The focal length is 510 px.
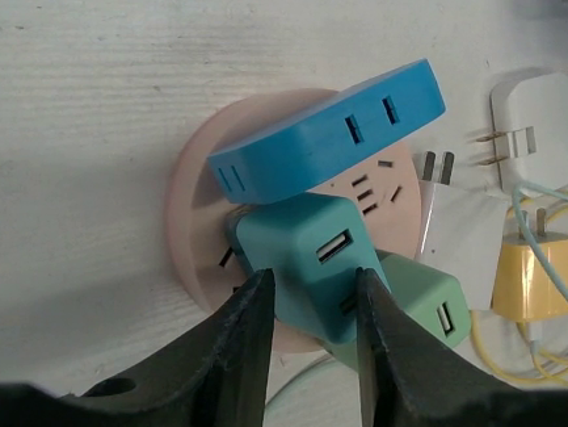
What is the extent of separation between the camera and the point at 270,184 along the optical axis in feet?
0.413

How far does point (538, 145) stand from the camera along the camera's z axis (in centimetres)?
26.1

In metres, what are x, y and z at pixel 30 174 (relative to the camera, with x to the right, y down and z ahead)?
(-0.081, -0.013, 0.174)

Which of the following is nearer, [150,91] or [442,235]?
[150,91]

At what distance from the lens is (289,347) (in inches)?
7.87

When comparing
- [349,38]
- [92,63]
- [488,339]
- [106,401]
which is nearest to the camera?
[106,401]

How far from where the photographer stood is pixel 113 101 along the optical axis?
0.182 m

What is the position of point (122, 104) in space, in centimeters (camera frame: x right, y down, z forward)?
(-5.5, -3.8, 18.3)

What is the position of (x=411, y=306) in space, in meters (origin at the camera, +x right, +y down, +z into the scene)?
(0.040, 0.029, 0.158)

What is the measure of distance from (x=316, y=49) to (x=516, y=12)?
129 mm

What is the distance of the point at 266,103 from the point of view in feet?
0.632

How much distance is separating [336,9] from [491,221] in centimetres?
12.0

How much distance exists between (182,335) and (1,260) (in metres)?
0.102

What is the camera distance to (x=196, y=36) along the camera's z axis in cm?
19.1

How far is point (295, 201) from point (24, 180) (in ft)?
0.293

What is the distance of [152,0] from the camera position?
0.183 meters

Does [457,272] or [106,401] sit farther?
[457,272]

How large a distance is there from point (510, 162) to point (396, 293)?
0.137m

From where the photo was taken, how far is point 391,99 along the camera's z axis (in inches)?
5.07

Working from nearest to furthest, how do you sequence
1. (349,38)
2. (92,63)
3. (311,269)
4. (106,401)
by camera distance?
(106,401) → (311,269) → (92,63) → (349,38)

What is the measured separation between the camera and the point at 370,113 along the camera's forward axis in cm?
12.6

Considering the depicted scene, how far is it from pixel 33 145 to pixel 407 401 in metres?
0.154

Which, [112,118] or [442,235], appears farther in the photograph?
[442,235]
